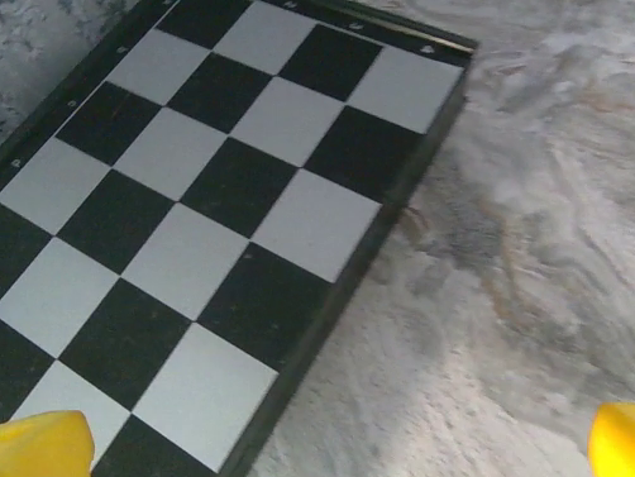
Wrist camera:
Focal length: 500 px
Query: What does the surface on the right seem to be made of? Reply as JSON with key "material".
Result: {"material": "marble-like stone"}
Query: What depth would a depth sensor at the camera report for the spot at column 51, row 227? (Unit: m)
Result: 0.225 metres
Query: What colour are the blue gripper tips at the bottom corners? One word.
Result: Yellow
Query: How far off is the spot at column 406, row 446 from the checkerboard @ column 173, row 198? (Unit: m)
Result: 0.147 metres
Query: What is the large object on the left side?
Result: It is a board with a checkered pattern, like a chessboard.
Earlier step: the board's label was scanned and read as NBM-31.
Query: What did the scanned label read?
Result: It read NBM-31.
